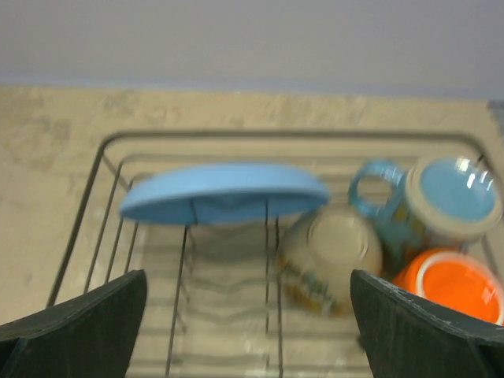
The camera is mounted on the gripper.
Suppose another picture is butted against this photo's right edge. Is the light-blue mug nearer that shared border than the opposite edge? yes
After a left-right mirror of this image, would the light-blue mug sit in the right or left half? left
